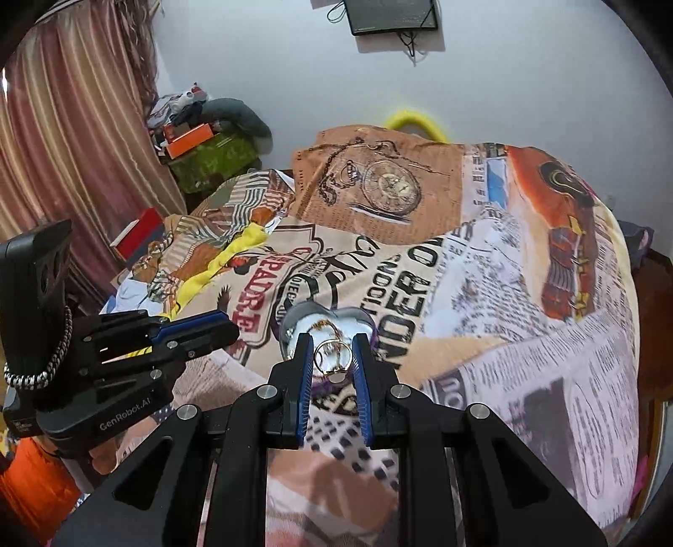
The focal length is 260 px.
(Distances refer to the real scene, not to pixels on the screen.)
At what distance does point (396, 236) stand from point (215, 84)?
67.74 inches

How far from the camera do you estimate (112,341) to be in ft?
0.421

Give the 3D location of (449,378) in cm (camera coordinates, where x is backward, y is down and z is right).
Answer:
(-18.9, 8.3, 10.1)

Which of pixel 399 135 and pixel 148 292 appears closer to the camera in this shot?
pixel 399 135

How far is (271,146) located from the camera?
61.09 inches

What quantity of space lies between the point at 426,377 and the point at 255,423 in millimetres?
184

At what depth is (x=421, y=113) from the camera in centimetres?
102.0

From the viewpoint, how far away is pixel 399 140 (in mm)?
558

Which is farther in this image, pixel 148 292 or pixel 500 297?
pixel 148 292

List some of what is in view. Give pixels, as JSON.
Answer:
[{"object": "thin gold ring", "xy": [333, 357]}]

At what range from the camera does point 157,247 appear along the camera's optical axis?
2.654 ft

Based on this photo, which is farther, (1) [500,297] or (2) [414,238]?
(2) [414,238]

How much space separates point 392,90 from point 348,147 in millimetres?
836

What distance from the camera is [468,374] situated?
182 mm

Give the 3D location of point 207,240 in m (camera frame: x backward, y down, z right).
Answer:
(-0.815, -0.132, -0.413)

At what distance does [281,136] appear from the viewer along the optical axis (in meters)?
1.464

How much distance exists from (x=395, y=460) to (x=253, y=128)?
1.697m

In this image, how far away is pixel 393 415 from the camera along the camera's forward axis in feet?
0.233
